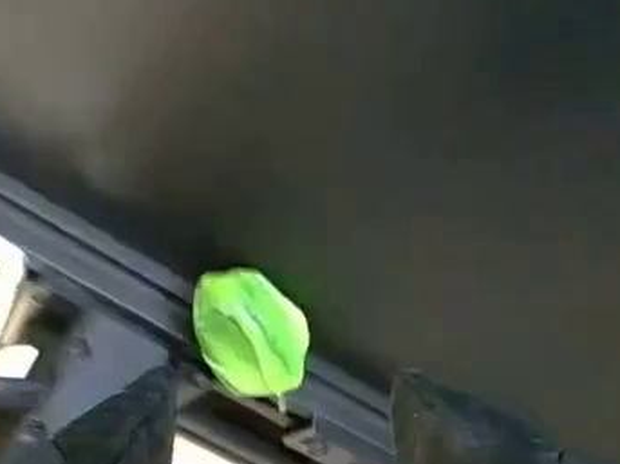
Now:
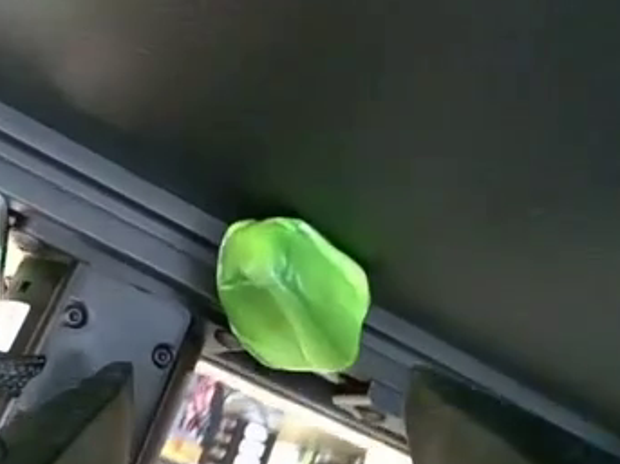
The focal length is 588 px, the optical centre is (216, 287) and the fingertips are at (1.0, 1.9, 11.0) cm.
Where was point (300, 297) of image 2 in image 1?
[261, 327]
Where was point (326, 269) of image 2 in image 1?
[278, 308]
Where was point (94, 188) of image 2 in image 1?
[93, 252]
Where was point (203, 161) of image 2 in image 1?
[175, 231]
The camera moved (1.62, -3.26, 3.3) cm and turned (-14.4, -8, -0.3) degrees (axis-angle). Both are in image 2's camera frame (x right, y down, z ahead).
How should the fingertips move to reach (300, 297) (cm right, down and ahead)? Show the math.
Same point in image 1: (261, 327)
Lens distortion: small
Corrected for the turn = (261, 327) rotated by (14.4, 8, 0.3) degrees = (347, 177)
Shift in y = 177 - 297 = -120 px
Pixels from centre = 177 - 287 = -110 px
Depth = (focal length * move down - pixels from centre * move ahead) / shift = (588 * (-3.26) - (-110) * 3.3) / (-120) = (-1916.88 - (-363)) / (-120) = -1553.88 / (-120) = 12.9 cm
Right of the camera = (x - centre x) * depth / focal length = (300 - 216) * 12.9 / 588 = 1.8 cm
Down from the camera = (y - centre y) * depth / focal length = (297 - 287) * 12.9 / 588 = 0.2 cm
Offset = (right, down, depth) - fingertips = (1.8, 0.2, 12.9) - (1.0, 1.9, 11.0) = (0.8, -1.7, 1.9) cm
Would closing now pinch that exact spot? no
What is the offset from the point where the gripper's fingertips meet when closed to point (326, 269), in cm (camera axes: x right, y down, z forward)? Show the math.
Same point in image 1: (278, 308)
Lens distortion: small
Corrected for the turn = (278, 308) rotated by (14.4, 8, 0.3) degrees = (366, 157)
Shift in y = 157 - 269 = -112 px
Pixels from centre = 157 - 287 = -130 px
Depth = (focal length * move down - pixels from centre * move ahead) / shift = (588 * (-3.26) - (-130) * 3.3) / (-112) = (-1916.88 - (-429)) / (-112) = -1487.88 / (-112) = 13.3 cm
Right of the camera = (x - centre x) * depth / focal length = (326 - 216) * 13.3 / 588 = 2.5 cm
Down from the camera = (y - centre y) * depth / focal length = (269 - 287) * 13.3 / 588 = -0.4 cm
Offset = (right, down, depth) - fingertips = (2.5, -0.4, 13.3) - (1.0, 1.9, 11.0) = (1.5, -2.3, 2.3) cm
Would closing now pinch that exact spot? no
